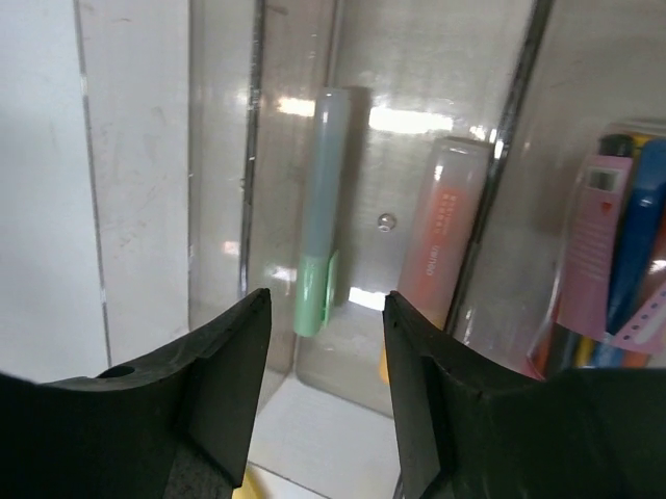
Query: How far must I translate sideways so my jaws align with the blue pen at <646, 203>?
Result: Right: 9.4 centimetres
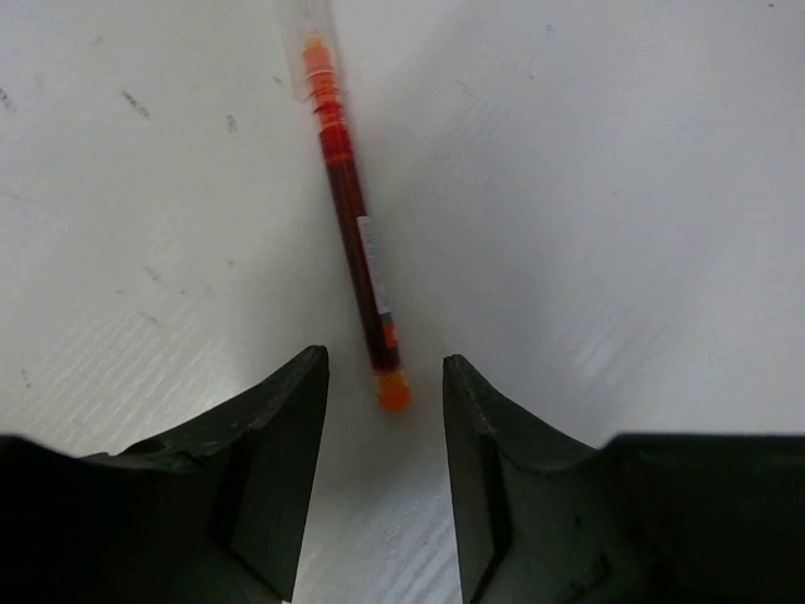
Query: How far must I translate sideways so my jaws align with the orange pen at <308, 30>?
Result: Left: 2.4 centimetres
